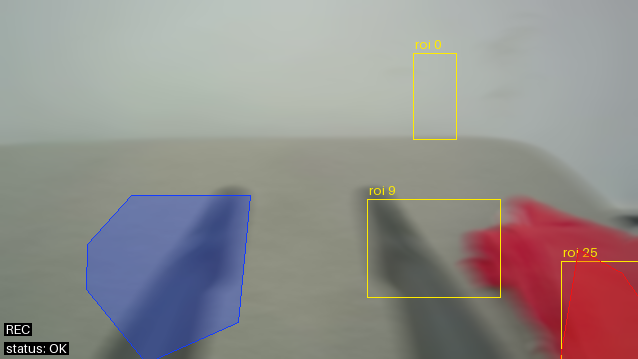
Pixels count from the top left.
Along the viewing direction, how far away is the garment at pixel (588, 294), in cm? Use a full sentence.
The camera is separated from the garment at pixel (588, 294) by 22.4 centimeters.

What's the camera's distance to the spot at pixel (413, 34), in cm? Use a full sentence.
The spot at pixel (413, 34) appears at a camera distance of 57.9 centimeters.

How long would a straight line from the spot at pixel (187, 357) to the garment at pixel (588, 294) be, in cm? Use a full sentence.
The distance of the spot at pixel (187, 357) from the garment at pixel (588, 294) is about 27.9 centimeters.

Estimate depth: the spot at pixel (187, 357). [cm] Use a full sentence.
The depth of the spot at pixel (187, 357) is 6.2 centimeters.

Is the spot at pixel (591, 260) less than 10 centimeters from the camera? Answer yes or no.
No

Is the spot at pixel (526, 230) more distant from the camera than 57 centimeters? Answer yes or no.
No

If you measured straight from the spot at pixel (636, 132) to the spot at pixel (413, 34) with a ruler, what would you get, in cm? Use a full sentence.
The direct distance between the spot at pixel (636, 132) and the spot at pixel (413, 34) works out to 53.9 centimeters.

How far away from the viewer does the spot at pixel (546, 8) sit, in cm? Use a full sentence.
The spot at pixel (546, 8) appears at a camera distance of 54.8 centimeters.

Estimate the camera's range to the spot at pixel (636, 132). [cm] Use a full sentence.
The spot at pixel (636, 132) is at a depth of 65.7 centimeters.

